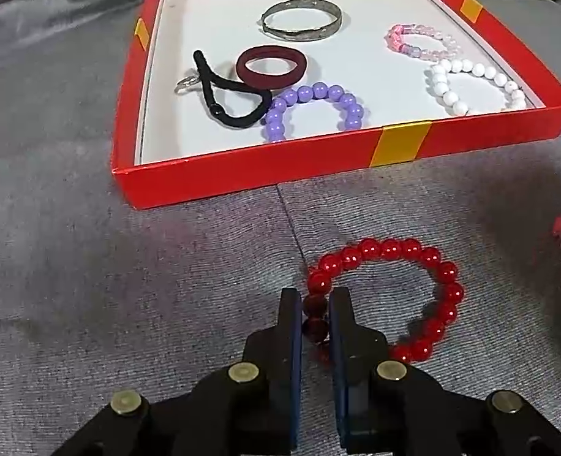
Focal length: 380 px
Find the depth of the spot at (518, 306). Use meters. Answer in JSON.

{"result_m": 0.139}

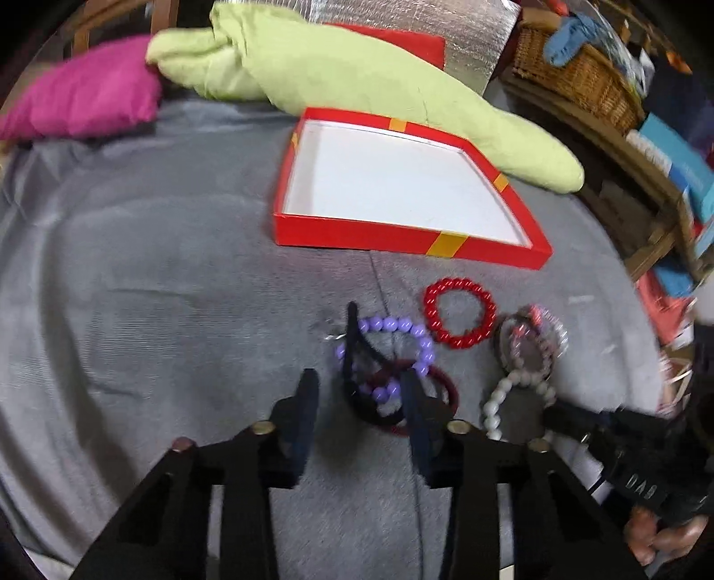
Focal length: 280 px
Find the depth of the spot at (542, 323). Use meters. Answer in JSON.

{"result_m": 0.205}

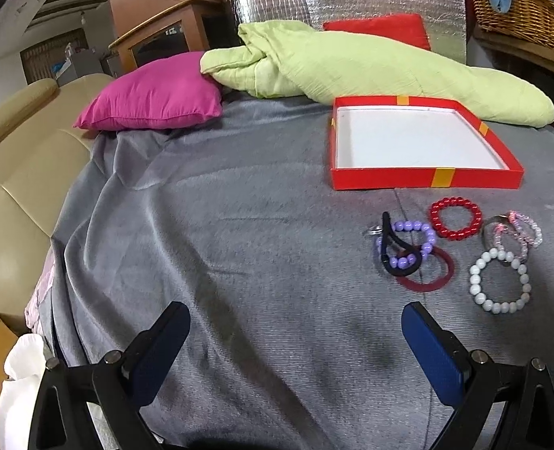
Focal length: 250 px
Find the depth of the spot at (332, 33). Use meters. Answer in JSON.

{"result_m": 0.413}

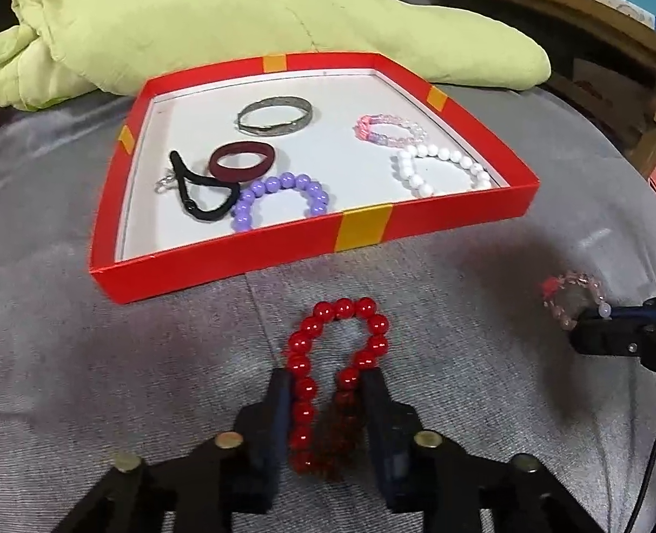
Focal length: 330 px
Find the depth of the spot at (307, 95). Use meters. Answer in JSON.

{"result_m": 0.292}

